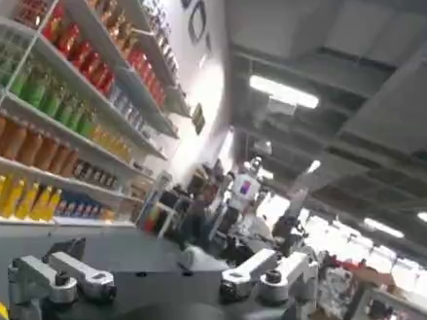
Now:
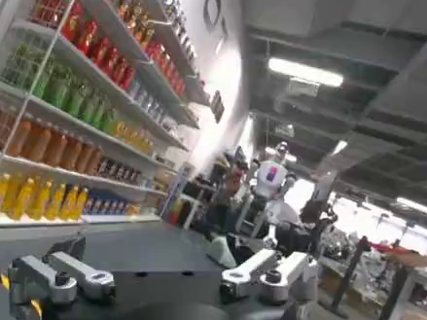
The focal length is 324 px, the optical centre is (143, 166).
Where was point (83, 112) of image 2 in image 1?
[61, 113]
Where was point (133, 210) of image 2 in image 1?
[108, 215]
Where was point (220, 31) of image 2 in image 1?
[204, 46]
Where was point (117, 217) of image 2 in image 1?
[90, 221]
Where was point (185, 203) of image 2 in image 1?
[161, 212]
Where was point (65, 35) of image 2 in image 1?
[46, 36]
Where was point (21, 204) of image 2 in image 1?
out of view
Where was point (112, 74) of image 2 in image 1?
[92, 78]
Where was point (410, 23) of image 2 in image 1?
[380, 54]
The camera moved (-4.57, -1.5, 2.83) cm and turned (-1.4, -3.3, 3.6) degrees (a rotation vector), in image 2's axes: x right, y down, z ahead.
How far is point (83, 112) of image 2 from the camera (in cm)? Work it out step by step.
Match in image 1: (61, 113)
Lens distortion: small
With the camera's turn undone = (61, 113) rotated by (1.4, 3.3, -3.6) degrees = (77, 110)
Shift in x = 77 - 83 = -6 px, too small to triangulate
Depth ≈ 195.2 cm
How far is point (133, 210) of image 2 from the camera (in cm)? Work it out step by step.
Match in image 1: (108, 215)
Lens distortion: small
With the camera's turn undone = (108, 215) rotated by (1.4, 3.3, -3.6) degrees = (130, 208)
Shift in x = 130 - 133 = -3 px, too small to triangulate
Depth ≈ 347.3 cm
